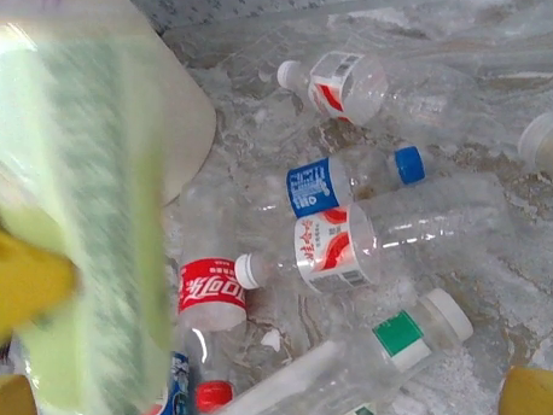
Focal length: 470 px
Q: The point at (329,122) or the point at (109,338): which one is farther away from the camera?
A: Looks like the point at (329,122).
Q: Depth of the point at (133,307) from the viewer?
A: 18.7 centimetres from the camera.
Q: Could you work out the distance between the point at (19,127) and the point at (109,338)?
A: Estimated: 8.8 centimetres.
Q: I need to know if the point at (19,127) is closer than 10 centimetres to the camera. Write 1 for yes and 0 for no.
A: 0
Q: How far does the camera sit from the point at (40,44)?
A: Close to 14.3 centimetres.
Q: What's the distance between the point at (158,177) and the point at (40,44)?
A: The distance is about 6.2 centimetres.
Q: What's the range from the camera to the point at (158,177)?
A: It's about 18.3 centimetres away.
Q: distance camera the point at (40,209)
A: 16.6 centimetres.
